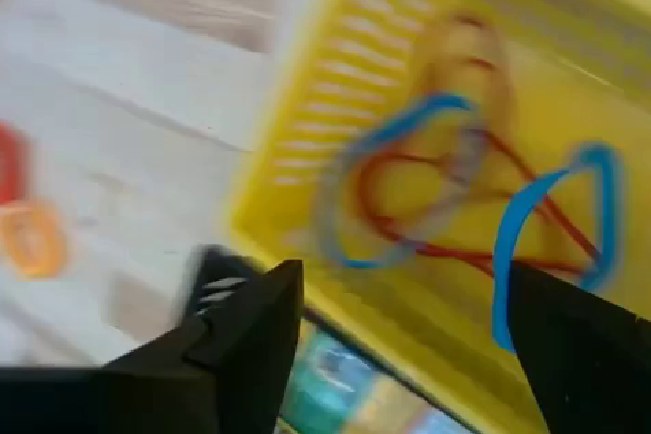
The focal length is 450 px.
If the end effector should aim straight at the yellow basket at column 375, row 104, what in-plane move is needed (cm)? Return JSON. Use signs: + is right and up.

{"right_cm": -1, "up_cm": 3}

